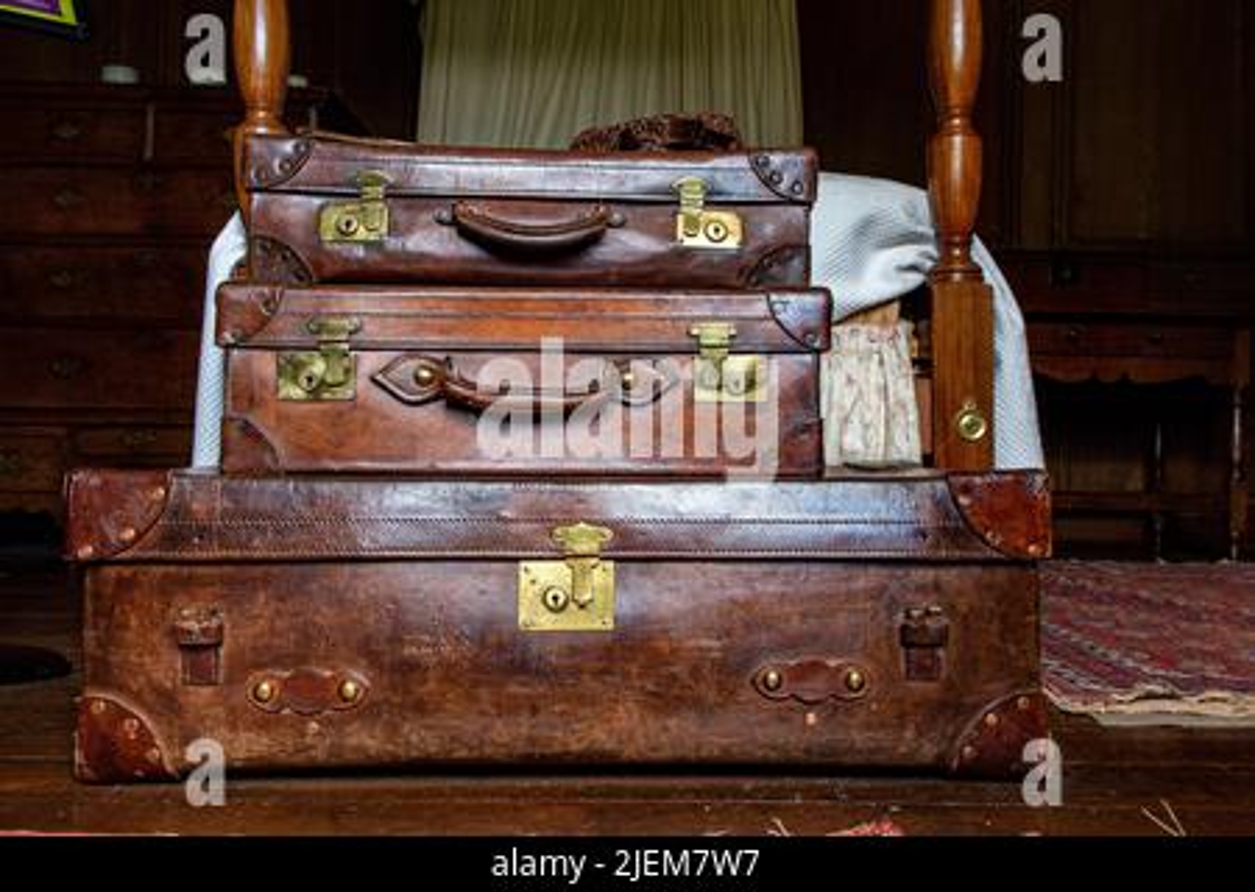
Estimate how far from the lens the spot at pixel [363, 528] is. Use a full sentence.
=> The spot at pixel [363, 528] lies at roughly 1510 millimetres from the camera.
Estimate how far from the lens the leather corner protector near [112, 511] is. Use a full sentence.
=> The leather corner protector near [112, 511] lies at roughly 1499 millimetres from the camera.
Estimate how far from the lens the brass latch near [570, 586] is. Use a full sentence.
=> The brass latch near [570, 586] lies at roughly 1515 millimetres from the camera.
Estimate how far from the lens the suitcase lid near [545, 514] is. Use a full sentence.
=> The suitcase lid near [545, 514] lies at roughly 1523 millimetres from the camera.
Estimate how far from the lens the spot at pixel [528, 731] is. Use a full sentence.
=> The spot at pixel [528, 731] lies at roughly 1510 millimetres from the camera.
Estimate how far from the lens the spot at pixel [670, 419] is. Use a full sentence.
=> The spot at pixel [670, 419] lies at roughly 1602 millimetres from the camera.
